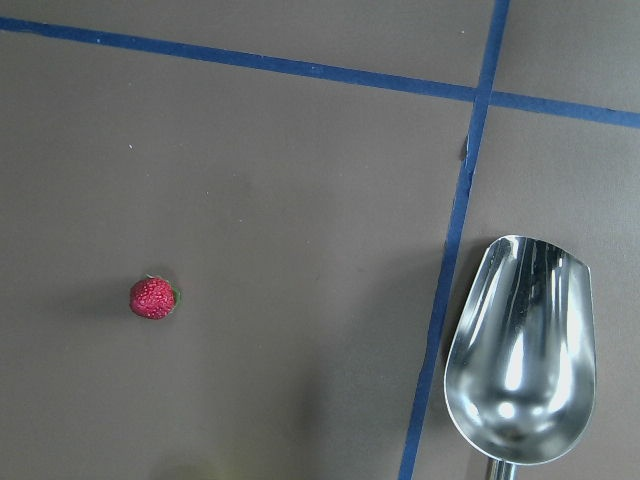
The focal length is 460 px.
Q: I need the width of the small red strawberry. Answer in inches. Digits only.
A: 1.2
